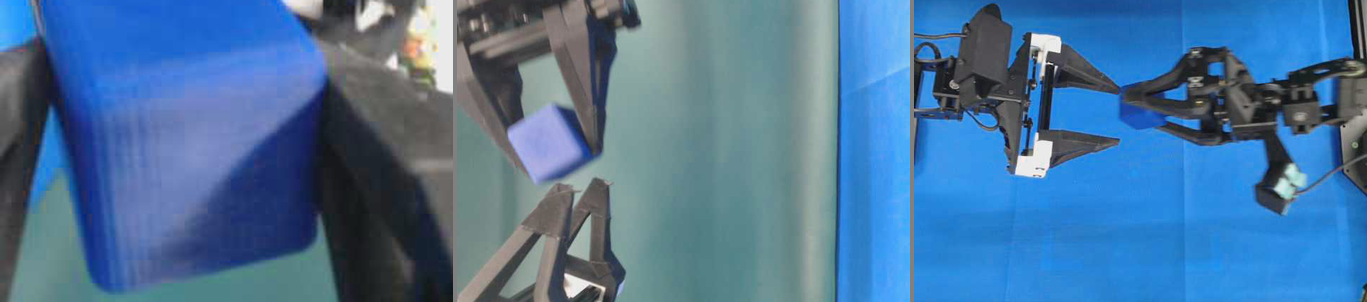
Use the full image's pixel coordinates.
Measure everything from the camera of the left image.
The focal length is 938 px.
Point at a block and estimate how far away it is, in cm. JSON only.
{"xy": [185, 107], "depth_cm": 13.2}
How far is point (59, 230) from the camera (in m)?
0.705
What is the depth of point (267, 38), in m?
0.135
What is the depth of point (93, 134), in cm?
13.3
